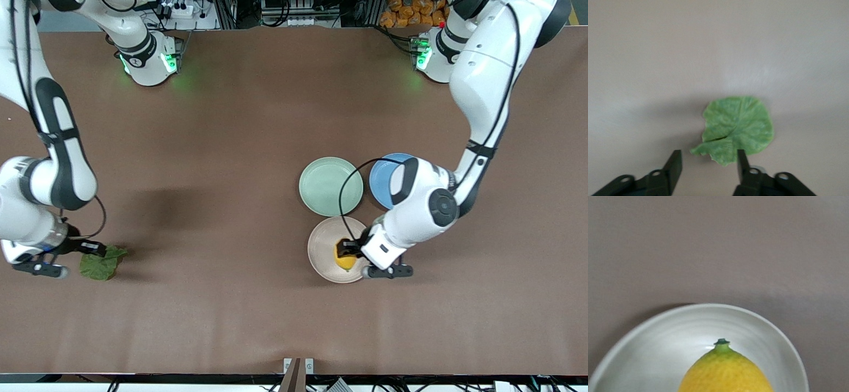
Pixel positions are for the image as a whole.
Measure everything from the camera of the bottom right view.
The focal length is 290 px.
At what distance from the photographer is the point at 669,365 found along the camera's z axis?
24.2 centimetres

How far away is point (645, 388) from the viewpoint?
235 millimetres

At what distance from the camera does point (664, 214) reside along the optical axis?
24.7cm

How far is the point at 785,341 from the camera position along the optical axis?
0.251 m

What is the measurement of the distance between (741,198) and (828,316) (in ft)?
0.490

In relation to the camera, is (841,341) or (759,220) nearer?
(759,220)

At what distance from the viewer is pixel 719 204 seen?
0.262 m

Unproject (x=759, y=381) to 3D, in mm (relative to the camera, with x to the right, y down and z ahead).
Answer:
(22, 46, 145)

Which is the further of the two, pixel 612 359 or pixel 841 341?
pixel 841 341

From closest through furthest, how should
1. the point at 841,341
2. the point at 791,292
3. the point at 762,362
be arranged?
the point at 762,362, the point at 791,292, the point at 841,341

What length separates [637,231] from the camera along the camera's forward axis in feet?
0.789

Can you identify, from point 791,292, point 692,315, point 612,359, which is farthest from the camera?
point 791,292

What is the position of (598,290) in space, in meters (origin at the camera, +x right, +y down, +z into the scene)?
(-0.094, -0.002, 0.231)

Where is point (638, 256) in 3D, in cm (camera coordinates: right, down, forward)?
(-6.5, -2.9, 24.0)

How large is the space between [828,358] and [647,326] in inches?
7.72

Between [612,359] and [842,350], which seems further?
[842,350]

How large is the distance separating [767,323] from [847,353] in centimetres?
12.6

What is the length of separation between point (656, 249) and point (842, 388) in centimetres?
24.6

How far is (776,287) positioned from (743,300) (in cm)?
3.7

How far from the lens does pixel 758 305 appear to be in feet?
0.892

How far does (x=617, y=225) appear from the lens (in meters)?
0.236

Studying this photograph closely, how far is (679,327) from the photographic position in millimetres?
236

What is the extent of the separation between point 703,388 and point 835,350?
0.214 meters
